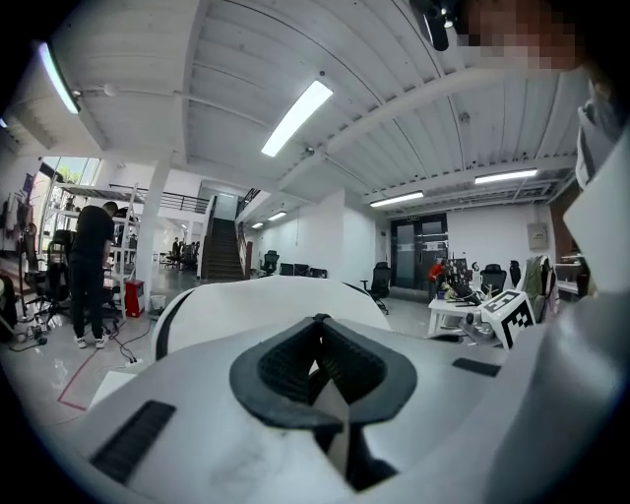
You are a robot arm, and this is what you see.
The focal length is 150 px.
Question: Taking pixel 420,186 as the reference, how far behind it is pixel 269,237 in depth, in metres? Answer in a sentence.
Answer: The range offset of pixel 269,237 beyond pixel 420,186 is 3.13 meters.

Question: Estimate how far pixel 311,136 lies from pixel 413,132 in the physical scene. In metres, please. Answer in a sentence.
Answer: Pixel 311,136 lies at a distance from pixel 413,132 of about 1.44 meters.

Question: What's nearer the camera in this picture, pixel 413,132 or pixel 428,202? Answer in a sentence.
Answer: Comparing how far pixel 413,132 and pixel 428,202 are from the camera, the nearer is pixel 413,132.

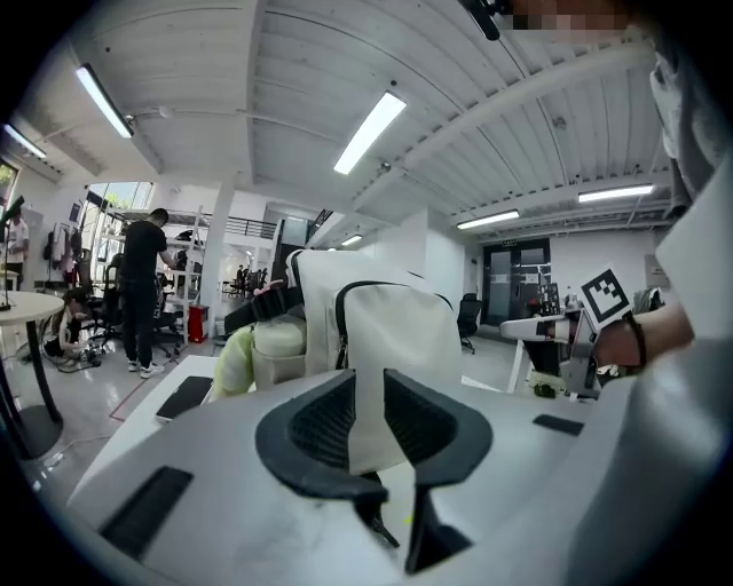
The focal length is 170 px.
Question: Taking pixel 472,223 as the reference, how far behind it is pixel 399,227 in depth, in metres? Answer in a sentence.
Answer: The range offset of pixel 399,227 beyond pixel 472,223 is 1.15 meters.

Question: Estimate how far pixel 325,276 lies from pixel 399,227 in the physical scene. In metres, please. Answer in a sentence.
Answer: Pixel 325,276 lies at a distance from pixel 399,227 of about 4.09 meters.

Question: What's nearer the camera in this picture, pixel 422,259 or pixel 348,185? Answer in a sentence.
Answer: Comparing how far pixel 422,259 and pixel 348,185 are from the camera, the nearer is pixel 348,185.

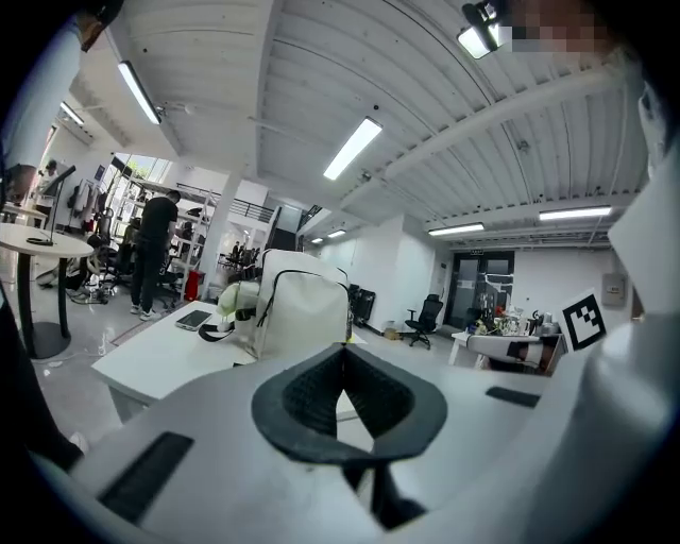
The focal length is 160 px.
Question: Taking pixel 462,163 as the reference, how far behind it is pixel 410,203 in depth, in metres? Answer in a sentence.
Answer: The range offset of pixel 410,203 beyond pixel 462,163 is 1.42 meters.

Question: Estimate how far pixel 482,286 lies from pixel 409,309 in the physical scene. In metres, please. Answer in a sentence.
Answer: Pixel 482,286 lies at a distance from pixel 409,309 of about 2.47 meters.

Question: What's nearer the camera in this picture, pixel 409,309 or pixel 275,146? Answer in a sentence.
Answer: Comparing how far pixel 409,309 and pixel 275,146 are from the camera, the nearer is pixel 275,146.

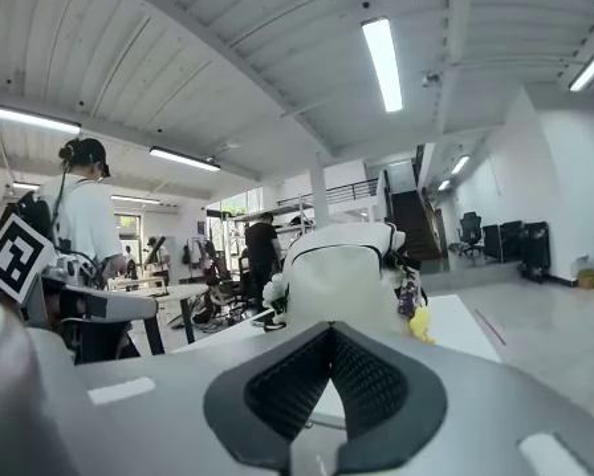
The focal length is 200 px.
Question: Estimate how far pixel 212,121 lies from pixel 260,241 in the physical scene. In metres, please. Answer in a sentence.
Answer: Pixel 212,121 lies at a distance from pixel 260,241 of about 1.80 meters.

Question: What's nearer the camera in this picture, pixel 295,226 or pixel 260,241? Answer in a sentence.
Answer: Comparing how far pixel 295,226 and pixel 260,241 are from the camera, the nearer is pixel 260,241.

